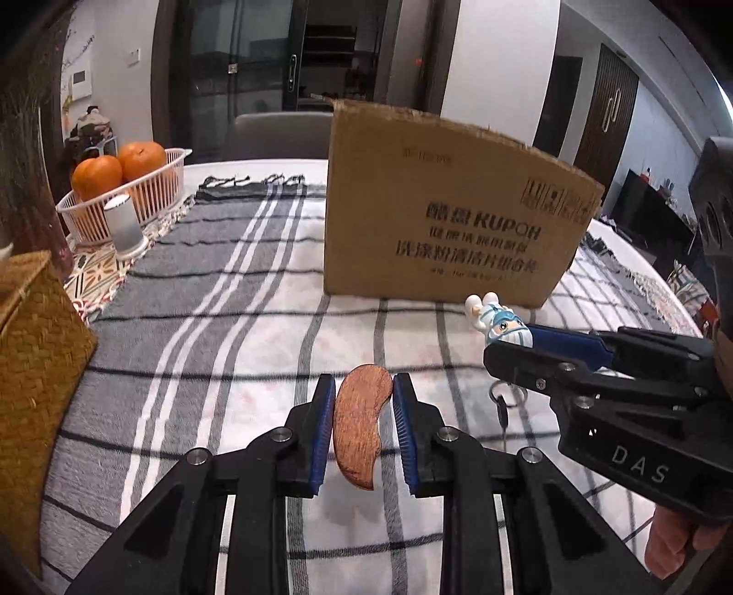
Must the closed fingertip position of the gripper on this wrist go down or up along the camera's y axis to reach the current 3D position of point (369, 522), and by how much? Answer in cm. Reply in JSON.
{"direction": "down", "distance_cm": 7.7}

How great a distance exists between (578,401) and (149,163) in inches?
18.44

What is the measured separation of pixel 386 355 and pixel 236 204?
315 millimetres

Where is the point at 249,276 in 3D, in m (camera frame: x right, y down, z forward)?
(-0.106, -0.033, 0.247)

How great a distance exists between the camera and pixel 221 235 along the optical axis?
29.4cm

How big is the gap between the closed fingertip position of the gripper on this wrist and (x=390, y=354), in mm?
75

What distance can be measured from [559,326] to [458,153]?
0.692ft

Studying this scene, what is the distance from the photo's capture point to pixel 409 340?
0.705 ft

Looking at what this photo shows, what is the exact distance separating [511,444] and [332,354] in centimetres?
14.2

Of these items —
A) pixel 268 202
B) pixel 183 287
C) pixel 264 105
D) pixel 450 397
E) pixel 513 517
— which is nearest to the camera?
pixel 513 517

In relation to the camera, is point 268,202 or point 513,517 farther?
point 268,202

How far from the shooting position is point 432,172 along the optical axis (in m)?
0.164

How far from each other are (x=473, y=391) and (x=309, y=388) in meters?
0.114

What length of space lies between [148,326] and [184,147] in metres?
1.670

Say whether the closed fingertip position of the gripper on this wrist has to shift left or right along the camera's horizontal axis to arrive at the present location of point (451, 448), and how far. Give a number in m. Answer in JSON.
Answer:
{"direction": "right", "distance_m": 0.025}

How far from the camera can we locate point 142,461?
0.375ft

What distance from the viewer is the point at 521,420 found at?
6.70 inches

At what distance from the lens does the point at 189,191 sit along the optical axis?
398 millimetres

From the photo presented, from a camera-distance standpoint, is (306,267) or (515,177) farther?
(306,267)

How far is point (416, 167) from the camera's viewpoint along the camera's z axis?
0.162 meters

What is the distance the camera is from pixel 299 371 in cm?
18.3

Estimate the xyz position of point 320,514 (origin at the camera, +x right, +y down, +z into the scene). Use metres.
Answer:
(-0.022, 0.107, 0.119)

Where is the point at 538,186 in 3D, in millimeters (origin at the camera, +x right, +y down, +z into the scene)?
(131, -94, 166)

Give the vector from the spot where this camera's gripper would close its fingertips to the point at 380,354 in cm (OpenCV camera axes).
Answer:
(1.3, -0.4, 7.2)

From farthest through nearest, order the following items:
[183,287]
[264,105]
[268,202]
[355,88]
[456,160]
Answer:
[355,88], [264,105], [268,202], [183,287], [456,160]

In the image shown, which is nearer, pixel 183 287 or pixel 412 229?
pixel 412 229

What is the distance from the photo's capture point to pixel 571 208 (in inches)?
6.98
